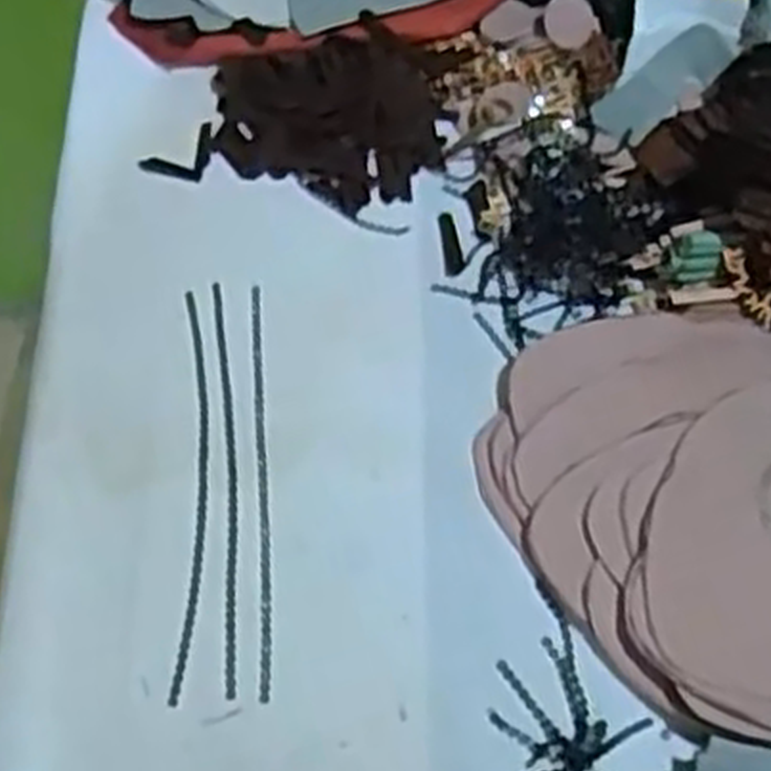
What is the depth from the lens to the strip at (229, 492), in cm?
67.3
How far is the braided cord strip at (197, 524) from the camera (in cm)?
66.9
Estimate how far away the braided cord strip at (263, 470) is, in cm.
67.0
